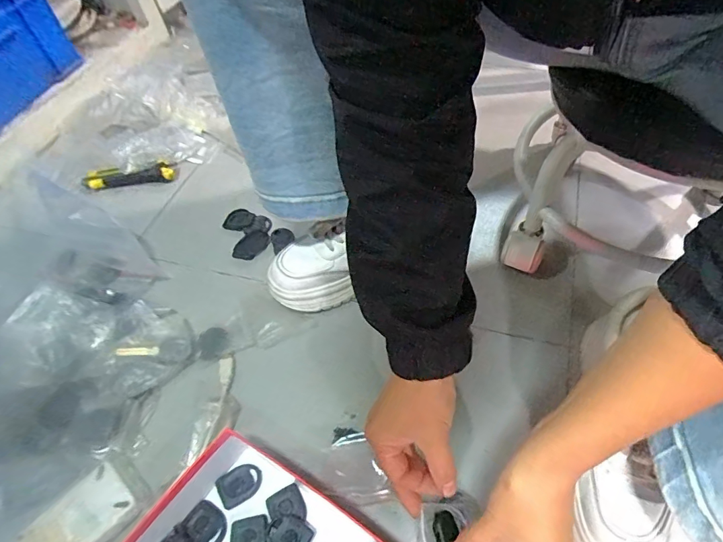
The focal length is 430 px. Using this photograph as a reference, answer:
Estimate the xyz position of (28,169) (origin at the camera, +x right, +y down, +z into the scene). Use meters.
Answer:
(-0.496, -0.152, 0.721)

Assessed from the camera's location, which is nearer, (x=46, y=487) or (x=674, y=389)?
(x=674, y=389)

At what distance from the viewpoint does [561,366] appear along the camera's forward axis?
456 mm

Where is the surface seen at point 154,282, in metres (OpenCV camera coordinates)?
(-0.256, 0.015, 0.579)

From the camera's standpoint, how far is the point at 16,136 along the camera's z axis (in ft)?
2.440

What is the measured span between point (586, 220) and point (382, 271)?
1.418 feet

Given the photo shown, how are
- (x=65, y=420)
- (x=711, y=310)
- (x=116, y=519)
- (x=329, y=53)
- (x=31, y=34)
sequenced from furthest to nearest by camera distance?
1. (x=31, y=34)
2. (x=65, y=420)
3. (x=116, y=519)
4. (x=329, y=53)
5. (x=711, y=310)

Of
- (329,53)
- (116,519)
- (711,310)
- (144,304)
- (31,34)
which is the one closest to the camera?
(711,310)

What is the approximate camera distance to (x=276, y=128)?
1.351ft

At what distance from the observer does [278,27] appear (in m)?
0.352

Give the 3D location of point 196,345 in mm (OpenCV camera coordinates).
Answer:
(-184, 86, 516)

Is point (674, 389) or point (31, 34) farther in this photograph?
point (31, 34)

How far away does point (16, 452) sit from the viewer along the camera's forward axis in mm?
464

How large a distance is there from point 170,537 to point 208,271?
30.1 centimetres

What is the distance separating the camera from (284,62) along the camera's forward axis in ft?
1.244

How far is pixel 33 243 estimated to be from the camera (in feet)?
2.112

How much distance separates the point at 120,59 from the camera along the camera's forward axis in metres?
0.848

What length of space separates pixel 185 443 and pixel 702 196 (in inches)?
28.98

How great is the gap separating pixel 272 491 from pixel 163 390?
0.168 metres

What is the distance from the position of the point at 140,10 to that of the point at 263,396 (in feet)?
2.813

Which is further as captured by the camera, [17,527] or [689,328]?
[17,527]

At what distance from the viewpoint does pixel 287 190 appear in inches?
17.46

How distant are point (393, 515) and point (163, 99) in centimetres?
72.3
